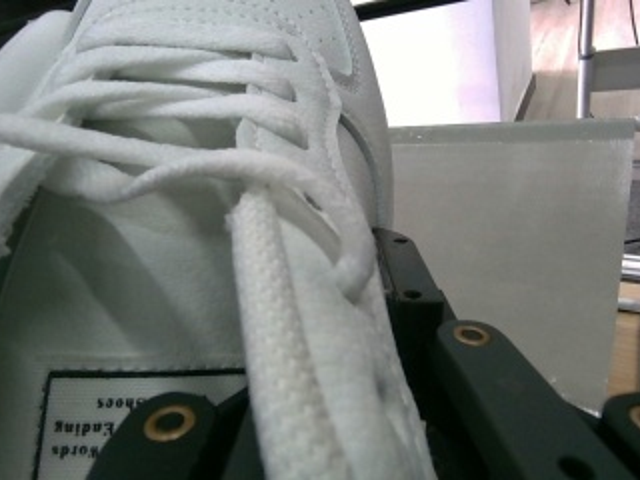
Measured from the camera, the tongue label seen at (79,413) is 9.2 cm away.
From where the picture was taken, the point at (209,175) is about 7.9 cm away.
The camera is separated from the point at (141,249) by 9.8 cm.
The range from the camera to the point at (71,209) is 9.9 cm.
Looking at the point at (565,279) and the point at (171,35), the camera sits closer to the point at (171,35).
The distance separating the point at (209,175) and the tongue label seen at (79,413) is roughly 5.9 cm.
